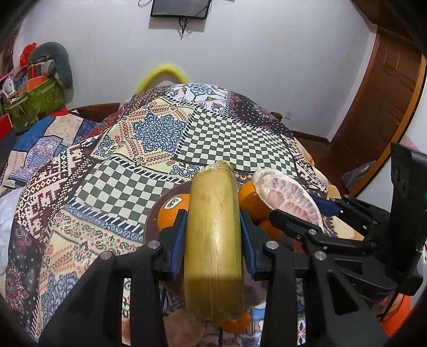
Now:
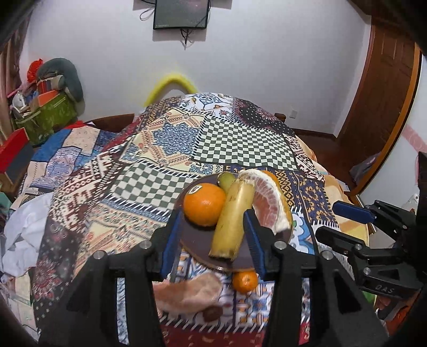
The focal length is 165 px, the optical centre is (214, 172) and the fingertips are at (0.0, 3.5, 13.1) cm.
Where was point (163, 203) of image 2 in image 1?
[135, 214]
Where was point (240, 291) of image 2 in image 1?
[227, 329]
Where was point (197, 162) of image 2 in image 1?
[181, 162]
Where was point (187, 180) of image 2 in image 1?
[167, 184]
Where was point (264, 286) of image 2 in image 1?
[256, 323]
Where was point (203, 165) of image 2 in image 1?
[187, 167]
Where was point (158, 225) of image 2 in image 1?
[126, 243]
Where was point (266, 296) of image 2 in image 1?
[259, 334]
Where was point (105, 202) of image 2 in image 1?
[67, 208]
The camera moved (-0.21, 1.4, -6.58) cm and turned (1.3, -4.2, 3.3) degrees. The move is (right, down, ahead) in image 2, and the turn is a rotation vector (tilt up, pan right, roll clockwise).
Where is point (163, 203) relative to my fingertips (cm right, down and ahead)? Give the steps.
Same point in image 1: (135, 214)
Lens distortion: too large to triangulate
Depth: about 26.9 cm
Right of the camera: about -8.6 cm
Down from the camera: about 5.3 cm
Offset = (right, down, depth) - fingertips = (-8.6, 5.3, 26.9) - (0.0, 3.5, 13.1) = (-8.6, 1.8, 13.8) cm
Between the fingers? no
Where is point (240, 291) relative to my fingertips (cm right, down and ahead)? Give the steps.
Same point in image 1: (227, 329)
Lens distortion: too large to triangulate
Depth: about 16.7 cm
Right of the camera: about 3.4 cm
Down from the camera: about 15.1 cm
Offset = (right, down, depth) - fingertips = (3.4, 15.1, 16.7) - (0.0, 3.5, 13.1) = (3.4, 11.6, 3.6) cm
Between the fingers? no
